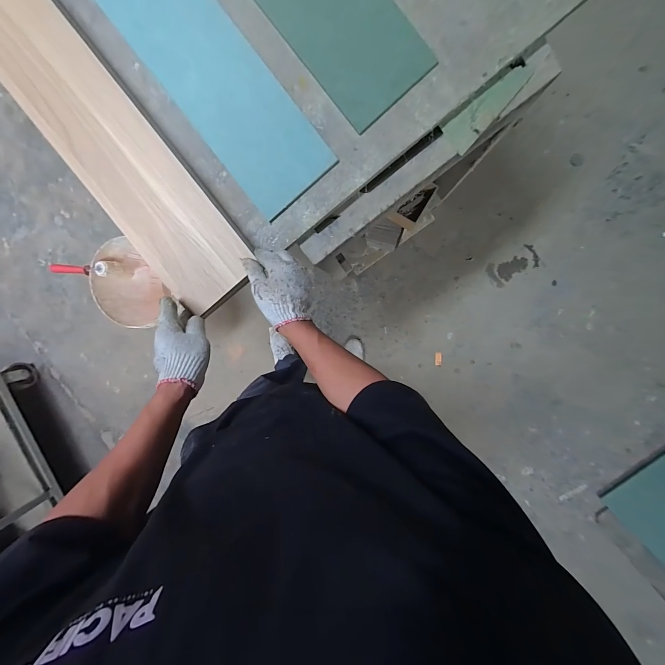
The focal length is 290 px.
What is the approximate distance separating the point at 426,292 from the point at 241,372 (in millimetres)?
896

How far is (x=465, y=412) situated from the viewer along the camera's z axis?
4.381ft

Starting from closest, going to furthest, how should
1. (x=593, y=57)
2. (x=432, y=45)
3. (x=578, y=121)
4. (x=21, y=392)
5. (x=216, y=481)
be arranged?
(x=216, y=481), (x=432, y=45), (x=578, y=121), (x=593, y=57), (x=21, y=392)

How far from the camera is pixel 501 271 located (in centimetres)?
117.1

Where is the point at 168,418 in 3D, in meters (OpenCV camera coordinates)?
(-0.215, 0.113, 0.382)

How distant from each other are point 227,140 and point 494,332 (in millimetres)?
1173

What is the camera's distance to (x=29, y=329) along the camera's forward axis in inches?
55.12

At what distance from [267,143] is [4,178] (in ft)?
5.471

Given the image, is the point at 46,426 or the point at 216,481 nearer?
the point at 216,481

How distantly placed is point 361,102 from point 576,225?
3.659 feet

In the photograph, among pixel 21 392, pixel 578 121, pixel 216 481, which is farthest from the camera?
pixel 21 392

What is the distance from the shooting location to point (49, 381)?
143.0 centimetres

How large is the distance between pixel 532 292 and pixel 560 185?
39.4 cm

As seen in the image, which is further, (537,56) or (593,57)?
(593,57)

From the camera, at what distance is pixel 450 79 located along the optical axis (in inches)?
17.75

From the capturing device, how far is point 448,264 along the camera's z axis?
116.8cm

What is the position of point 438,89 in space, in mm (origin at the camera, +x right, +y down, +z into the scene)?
(165, -377, 455)

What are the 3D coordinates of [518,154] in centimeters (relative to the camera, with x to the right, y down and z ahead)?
(71.0, -67.9, 111.8)

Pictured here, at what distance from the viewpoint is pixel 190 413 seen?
1.325 metres

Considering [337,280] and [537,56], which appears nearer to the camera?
[537,56]

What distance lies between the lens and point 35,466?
1297mm

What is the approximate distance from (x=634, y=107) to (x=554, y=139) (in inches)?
11.49

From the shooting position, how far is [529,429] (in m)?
1.306
